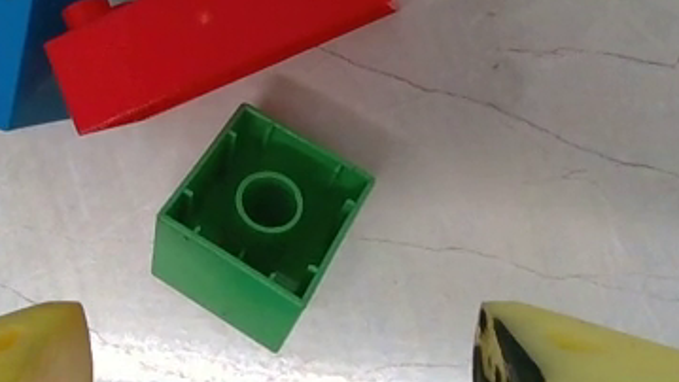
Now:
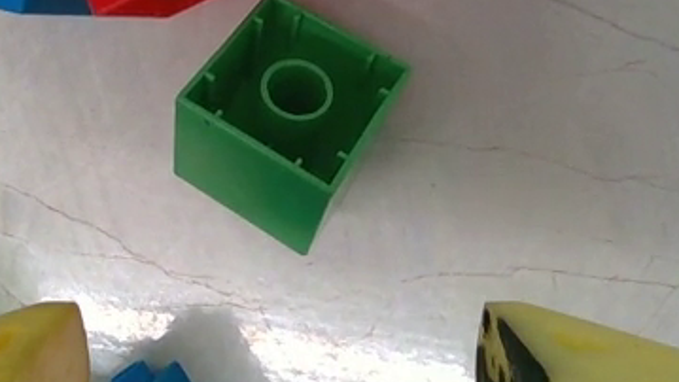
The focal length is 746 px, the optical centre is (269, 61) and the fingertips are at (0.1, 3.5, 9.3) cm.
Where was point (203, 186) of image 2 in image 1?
[179, 287]
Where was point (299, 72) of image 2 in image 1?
[271, 183]
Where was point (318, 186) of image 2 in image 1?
[291, 300]
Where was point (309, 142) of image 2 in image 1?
[281, 254]
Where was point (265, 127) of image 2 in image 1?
[240, 240]
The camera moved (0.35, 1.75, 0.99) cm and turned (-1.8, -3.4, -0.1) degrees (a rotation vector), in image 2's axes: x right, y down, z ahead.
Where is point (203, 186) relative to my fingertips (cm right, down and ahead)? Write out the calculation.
In image 1: (179, 287)
Lens distortion: small
Without the rotation = (179, 287) rotated by (1.8, 3.4, 0.1) degrees = (224, 260)
Shift in y = 260 − 186 = 74 px
Pixels from centre = 260 − 61 = 199 px
Depth = (focal length × move down − pixels from centre × move ahead) / shift = (746 × 1.75 − 199 × 0.99) / 74 = (1305.5 − 197.01) / 74 = 1108.49 / 74 = 15.0 cm
Right of the camera = (x − centre x) × depth / focal length = (203 − 269) × 15.0 / 746 = -1.3 cm
Down from the camera = (y − centre y) × depth / focal length = (186 − 61) × 15.0 / 746 = 2.5 cm
From the fingertips = (right, down, depth) − fingertips = (-1.3, 2.5, 15.0) − (0.1, 3.5, 9.3) = (-1.4, -1.0, 5.7) cm
Between the fingers? no
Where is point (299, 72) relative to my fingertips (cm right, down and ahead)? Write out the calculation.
In image 1: (271, 183)
Lens distortion: small
Without the rotation = (271, 183) rotated by (1.8, 3.4, 0.1) degrees = (315, 159)
Shift in y = 159 − 72 = 87 px
Pixels from centre = 159 − 61 = 98 px
Depth = (focal length × move down − pixels from centre × move ahead) / shift = (746 × 1.75 − 98 × 0.99) / 87 = (1305.5 − 97.02) / 87 = 1208.48 / 87 = 13.9 cm
Right of the camera = (x − centre x) × depth / focal length = (299 − 269) × 13.9 / 746 = 0.6 cm
Down from the camera = (y − centre y) × depth / focal length = (72 − 61) × 13.9 / 746 = 0.2 cm
From the fingertips = (right, down, depth) − fingertips = (0.6, 0.2, 13.9) − (0.1, 3.5, 9.3) = (0.5, -3.3, 4.6) cm
Between the fingers? no
